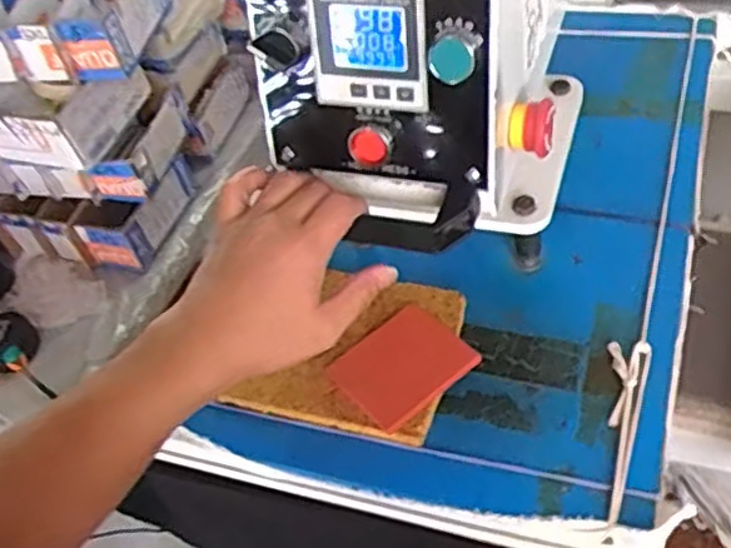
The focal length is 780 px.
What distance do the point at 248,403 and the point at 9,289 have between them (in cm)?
66.1

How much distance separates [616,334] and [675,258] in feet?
0.34

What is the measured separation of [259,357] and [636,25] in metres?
0.65

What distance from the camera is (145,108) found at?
42.24 inches

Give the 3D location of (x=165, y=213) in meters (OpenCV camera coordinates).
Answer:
(-0.277, -0.085, 1.104)

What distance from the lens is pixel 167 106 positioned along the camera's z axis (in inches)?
41.80

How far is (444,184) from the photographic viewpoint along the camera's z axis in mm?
513

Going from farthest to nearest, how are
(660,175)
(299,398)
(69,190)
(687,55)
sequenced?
(69,190) > (687,55) > (660,175) > (299,398)

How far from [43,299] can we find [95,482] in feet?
2.29

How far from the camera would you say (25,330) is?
1009mm

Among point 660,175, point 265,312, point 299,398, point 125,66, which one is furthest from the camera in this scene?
point 125,66

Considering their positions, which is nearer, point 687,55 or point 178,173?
point 687,55

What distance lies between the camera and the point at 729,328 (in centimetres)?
81.1

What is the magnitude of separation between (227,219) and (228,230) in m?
0.01

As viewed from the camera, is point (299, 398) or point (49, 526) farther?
point (299, 398)

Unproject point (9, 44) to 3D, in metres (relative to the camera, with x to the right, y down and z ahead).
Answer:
(-0.402, -0.260, 0.907)

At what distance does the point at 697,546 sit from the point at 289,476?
3.887ft

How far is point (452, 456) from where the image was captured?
0.57m

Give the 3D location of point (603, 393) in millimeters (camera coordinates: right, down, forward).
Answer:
(180, 90, 578)

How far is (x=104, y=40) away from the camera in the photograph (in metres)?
0.88

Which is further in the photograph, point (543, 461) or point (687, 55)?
point (687, 55)

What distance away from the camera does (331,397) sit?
0.61 meters

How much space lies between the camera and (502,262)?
67.3 centimetres
